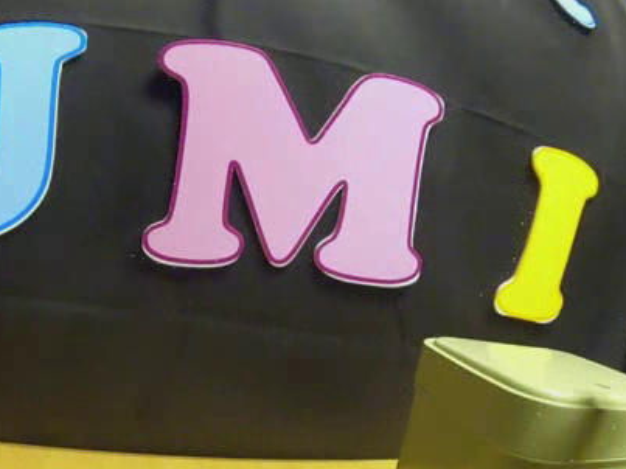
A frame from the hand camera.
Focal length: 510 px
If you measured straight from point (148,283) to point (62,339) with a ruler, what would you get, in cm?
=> 13.4 centimetres
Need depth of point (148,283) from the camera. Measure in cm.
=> 56.4 centimetres
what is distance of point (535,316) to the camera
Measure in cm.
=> 69.9 centimetres
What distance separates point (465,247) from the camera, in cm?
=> 66.9 centimetres
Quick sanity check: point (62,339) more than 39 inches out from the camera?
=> No
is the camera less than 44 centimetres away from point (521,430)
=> Yes
